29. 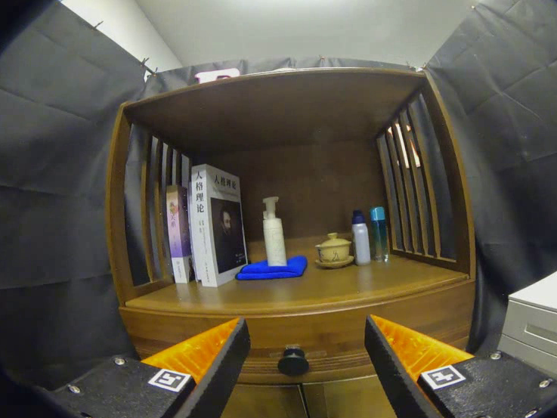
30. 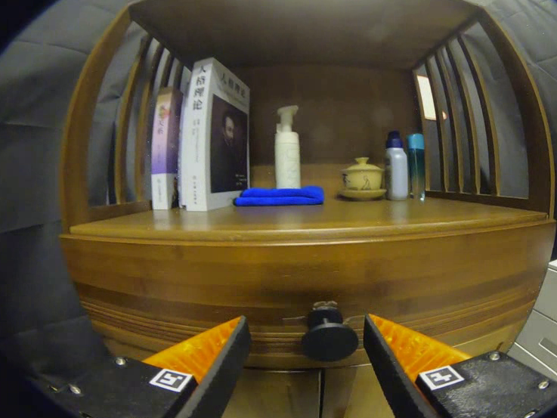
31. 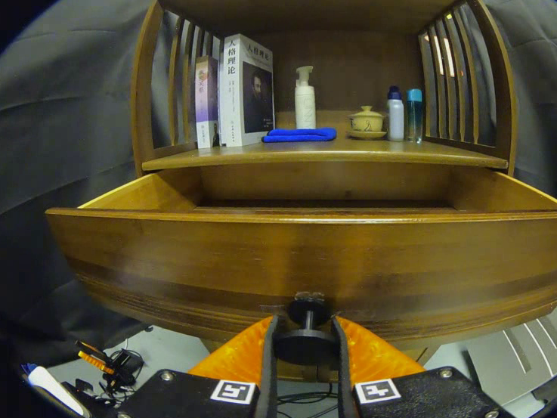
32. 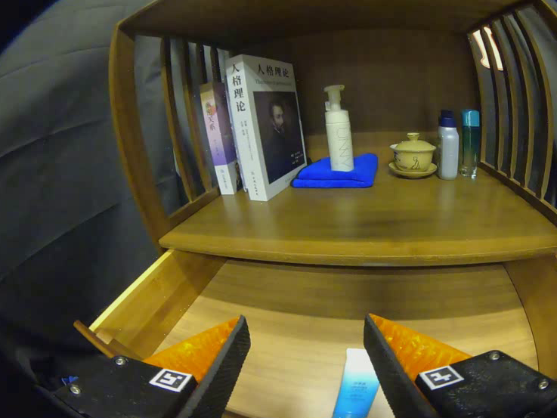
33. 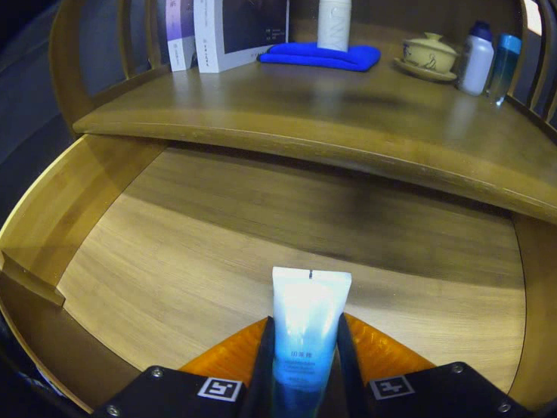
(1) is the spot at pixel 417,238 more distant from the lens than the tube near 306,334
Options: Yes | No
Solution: Yes
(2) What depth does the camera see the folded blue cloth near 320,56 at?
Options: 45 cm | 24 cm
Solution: 24 cm
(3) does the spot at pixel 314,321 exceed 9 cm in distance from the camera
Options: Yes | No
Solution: Yes
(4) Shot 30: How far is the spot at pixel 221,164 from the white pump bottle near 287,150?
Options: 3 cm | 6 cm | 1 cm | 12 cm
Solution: 12 cm
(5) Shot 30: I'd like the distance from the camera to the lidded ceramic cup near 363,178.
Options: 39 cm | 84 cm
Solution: 39 cm
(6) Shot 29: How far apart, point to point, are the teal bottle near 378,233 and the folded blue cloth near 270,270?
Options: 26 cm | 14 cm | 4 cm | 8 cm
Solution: 26 cm
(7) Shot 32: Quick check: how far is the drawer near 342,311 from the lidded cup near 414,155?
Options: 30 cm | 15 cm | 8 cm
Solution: 30 cm
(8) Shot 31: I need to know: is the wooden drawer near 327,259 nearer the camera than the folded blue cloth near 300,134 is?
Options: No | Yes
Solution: Yes
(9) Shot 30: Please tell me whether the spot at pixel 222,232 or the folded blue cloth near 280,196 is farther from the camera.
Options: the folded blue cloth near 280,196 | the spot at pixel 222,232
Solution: the folded blue cloth near 280,196
